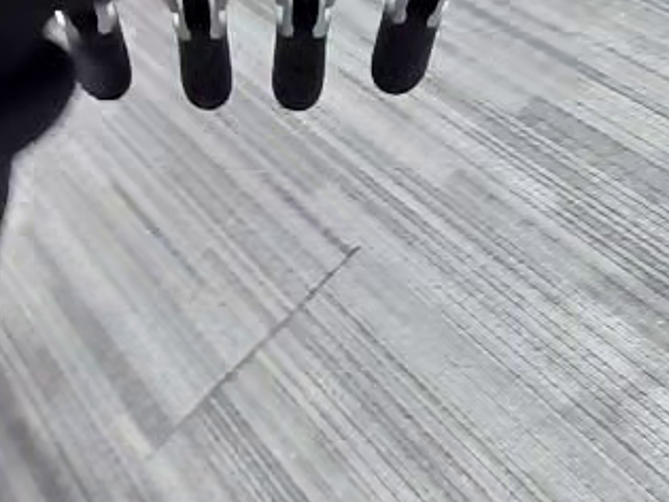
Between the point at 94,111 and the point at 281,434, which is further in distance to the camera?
the point at 94,111

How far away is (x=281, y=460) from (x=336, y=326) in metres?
0.123

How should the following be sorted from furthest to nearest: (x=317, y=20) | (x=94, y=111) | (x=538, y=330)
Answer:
1. (x=94, y=111)
2. (x=538, y=330)
3. (x=317, y=20)

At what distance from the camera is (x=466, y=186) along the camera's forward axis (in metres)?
0.604

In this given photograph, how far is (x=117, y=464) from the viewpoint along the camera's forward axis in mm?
605

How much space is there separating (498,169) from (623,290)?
0.477 ft

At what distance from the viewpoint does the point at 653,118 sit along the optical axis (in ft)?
1.928

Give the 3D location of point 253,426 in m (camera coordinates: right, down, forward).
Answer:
(-0.071, 0.153, 0.580)

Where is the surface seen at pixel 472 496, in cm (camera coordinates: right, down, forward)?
(10.4, 18.8, 52.1)

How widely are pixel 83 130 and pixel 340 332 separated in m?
0.413

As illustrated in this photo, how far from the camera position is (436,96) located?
64.5 centimetres

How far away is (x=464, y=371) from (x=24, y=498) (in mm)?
430

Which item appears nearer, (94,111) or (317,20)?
(317,20)

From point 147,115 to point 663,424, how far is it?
1.913ft

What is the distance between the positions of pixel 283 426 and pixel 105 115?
0.429 m

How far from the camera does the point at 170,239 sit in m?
0.676

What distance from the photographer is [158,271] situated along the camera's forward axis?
667 mm

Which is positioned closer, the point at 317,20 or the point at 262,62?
the point at 317,20

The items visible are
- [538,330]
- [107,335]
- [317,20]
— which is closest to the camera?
[317,20]

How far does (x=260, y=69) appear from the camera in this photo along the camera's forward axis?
716mm

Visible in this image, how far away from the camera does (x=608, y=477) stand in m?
0.503

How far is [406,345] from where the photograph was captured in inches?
22.32

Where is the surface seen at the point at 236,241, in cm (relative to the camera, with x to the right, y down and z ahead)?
(-9.7, -1.0, 65.0)
